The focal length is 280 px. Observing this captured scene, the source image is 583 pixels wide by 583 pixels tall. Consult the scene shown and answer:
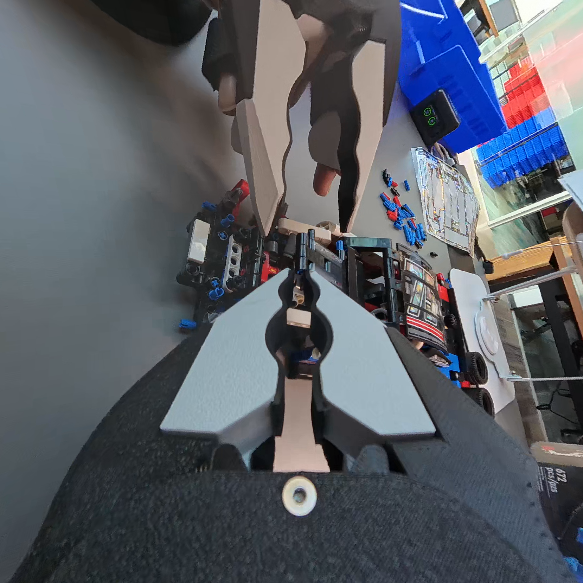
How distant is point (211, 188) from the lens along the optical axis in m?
0.202

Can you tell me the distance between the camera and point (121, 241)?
0.156 meters

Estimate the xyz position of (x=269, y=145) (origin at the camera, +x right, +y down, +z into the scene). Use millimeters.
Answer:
(-10, -71, 141)

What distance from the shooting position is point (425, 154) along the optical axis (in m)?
0.476

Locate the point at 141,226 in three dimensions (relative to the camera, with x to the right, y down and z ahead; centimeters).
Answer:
(-8.4, -3.6, 16.5)

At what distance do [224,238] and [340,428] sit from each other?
137mm

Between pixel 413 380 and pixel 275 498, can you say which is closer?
pixel 275 498

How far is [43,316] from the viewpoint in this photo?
12.8 cm

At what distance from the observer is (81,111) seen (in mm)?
162

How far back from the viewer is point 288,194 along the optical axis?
253 mm

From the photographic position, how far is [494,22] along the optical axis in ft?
9.079

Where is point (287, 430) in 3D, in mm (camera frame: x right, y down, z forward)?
(-2, 93, 186)

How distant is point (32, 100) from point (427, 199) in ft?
1.541

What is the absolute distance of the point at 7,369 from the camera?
4.59 inches

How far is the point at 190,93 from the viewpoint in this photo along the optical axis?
21.3 cm

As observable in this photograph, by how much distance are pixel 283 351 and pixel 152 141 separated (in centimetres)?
15.9

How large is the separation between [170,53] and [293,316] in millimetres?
211

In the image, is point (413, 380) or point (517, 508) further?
point (413, 380)

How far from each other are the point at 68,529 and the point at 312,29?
0.213m

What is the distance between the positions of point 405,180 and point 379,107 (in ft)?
0.938
